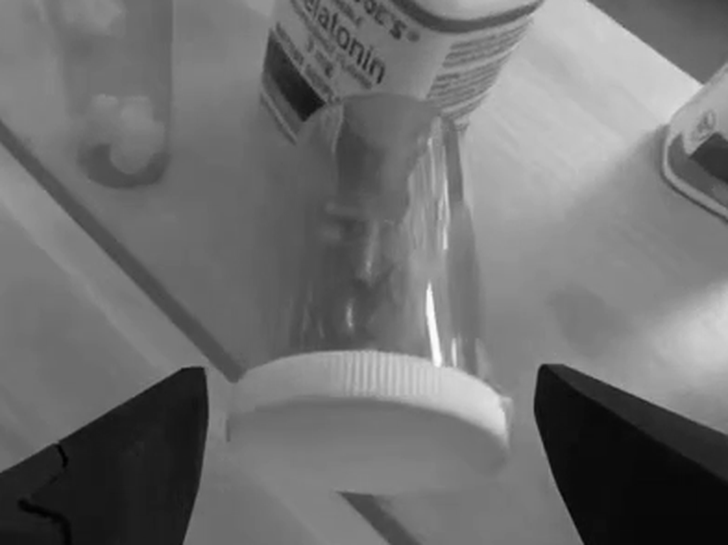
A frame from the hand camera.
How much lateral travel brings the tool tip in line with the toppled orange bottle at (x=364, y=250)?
left 0.004 meters

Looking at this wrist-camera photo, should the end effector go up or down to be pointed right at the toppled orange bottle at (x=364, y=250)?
up

